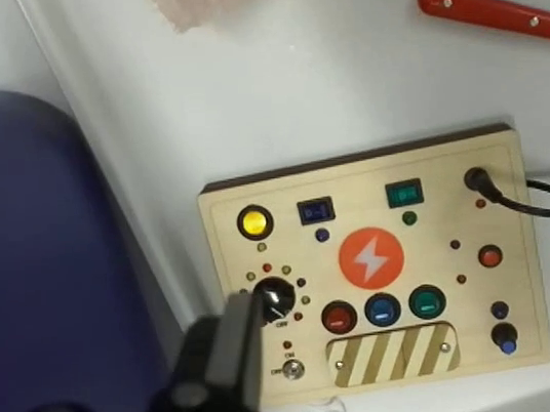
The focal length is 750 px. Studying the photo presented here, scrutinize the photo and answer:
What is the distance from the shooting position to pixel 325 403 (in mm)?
507

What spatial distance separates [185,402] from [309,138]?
1.188 feet

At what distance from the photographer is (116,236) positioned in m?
0.490

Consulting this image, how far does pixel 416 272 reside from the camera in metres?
0.453

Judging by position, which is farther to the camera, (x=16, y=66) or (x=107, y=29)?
(x=16, y=66)

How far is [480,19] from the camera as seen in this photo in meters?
0.423

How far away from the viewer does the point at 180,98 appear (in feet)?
1.543

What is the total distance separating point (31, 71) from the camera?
1.644 ft

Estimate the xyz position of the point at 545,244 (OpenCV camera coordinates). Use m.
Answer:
(0.169, 0.024, 0.460)

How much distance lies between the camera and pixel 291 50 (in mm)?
452

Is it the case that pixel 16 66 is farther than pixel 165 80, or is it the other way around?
pixel 16 66

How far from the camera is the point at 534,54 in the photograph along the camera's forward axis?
0.433m

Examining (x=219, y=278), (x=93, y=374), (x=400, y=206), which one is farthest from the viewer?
(x=219, y=278)

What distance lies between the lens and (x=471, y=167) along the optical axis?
430mm

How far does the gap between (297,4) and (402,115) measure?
9.0cm

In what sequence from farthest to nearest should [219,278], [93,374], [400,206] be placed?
[219,278] → [400,206] → [93,374]

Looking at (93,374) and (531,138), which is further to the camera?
(531,138)

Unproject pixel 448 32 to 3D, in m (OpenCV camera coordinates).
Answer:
(0.101, -0.101, 0.437)

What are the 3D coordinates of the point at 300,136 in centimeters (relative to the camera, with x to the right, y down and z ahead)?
(1.6, -4.3, 46.6)

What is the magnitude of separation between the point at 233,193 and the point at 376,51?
0.119m

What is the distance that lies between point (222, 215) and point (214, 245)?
0.020m

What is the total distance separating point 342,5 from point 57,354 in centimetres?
24.8

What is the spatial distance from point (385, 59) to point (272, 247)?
0.132m
